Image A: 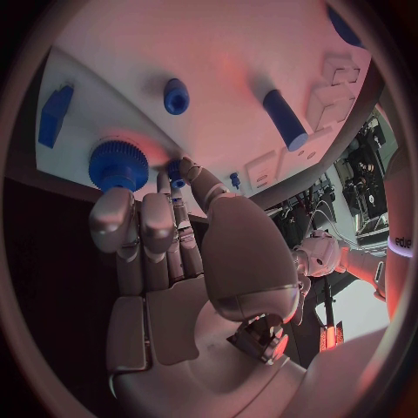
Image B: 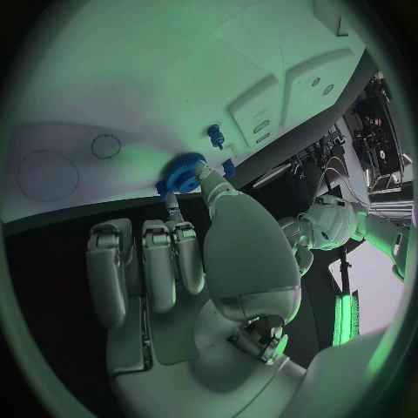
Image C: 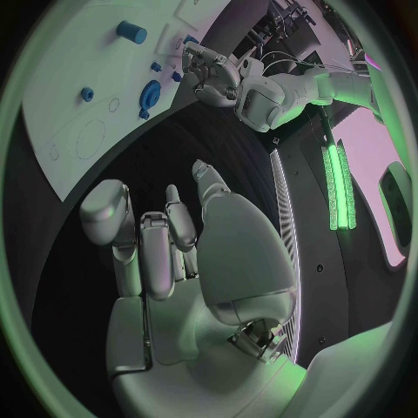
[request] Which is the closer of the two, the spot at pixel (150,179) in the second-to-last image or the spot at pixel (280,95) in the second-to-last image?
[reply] The spot at pixel (280,95) in the second-to-last image.
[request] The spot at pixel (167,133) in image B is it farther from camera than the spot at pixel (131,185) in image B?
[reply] No.
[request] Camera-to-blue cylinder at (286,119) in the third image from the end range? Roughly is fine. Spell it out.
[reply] Two inches.
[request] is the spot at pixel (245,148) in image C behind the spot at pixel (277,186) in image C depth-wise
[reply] No.
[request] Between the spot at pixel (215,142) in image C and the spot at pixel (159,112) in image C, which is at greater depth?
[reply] The spot at pixel (215,142) in image C.
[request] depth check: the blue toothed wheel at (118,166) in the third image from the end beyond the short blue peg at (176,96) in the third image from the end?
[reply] Yes.
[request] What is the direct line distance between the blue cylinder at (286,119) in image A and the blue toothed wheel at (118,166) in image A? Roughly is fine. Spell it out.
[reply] Five inches.
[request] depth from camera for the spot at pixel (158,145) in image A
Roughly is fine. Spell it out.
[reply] Four inches.
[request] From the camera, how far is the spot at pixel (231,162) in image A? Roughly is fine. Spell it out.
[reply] Six inches.
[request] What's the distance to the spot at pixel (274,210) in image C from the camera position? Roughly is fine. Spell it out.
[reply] Fifty-seven inches.
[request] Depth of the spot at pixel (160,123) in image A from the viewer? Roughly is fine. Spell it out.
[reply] Three inches.
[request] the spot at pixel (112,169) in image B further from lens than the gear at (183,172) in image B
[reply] No.
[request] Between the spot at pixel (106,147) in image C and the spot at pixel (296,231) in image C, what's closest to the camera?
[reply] The spot at pixel (106,147) in image C.
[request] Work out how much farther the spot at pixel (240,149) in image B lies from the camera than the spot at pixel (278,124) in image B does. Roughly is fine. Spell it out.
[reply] Two inches.
